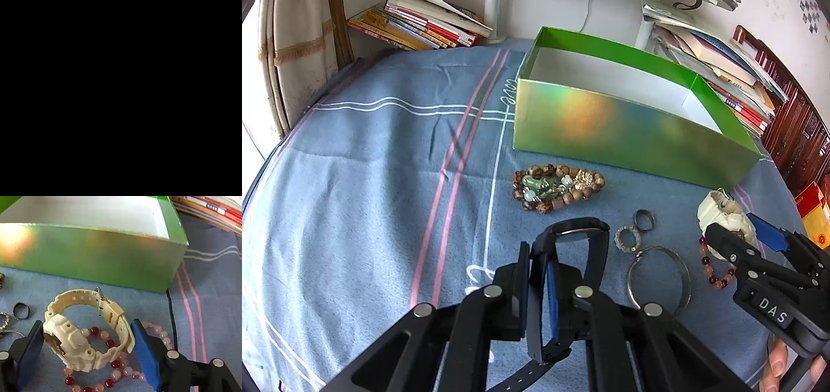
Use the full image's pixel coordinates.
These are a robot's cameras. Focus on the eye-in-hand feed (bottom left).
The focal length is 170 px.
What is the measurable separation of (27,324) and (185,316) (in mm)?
170

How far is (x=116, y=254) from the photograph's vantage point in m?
0.152

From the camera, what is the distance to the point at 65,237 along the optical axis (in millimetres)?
140

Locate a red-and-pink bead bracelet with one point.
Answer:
[107,382]

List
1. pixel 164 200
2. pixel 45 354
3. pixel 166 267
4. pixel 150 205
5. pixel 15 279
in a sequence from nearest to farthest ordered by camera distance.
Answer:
pixel 45 354 < pixel 166 267 < pixel 15 279 < pixel 164 200 < pixel 150 205

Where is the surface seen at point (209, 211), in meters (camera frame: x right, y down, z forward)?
(0.212, -0.179, 0.306)

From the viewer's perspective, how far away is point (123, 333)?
118 millimetres

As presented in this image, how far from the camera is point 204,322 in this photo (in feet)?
0.574

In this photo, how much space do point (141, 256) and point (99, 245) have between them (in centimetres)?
4.0

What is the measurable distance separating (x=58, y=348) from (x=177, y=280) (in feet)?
0.549

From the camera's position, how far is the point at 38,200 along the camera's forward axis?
28.5 cm

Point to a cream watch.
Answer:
[88,334]

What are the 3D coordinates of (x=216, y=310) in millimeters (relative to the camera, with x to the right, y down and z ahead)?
(124, 23, 186)

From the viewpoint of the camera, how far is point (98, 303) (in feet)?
0.444

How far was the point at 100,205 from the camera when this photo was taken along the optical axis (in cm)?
29.9

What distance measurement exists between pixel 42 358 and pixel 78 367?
5.5 centimetres

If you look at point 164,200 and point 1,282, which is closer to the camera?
point 1,282

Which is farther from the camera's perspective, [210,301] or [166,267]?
[210,301]

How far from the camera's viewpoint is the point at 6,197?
0.202m
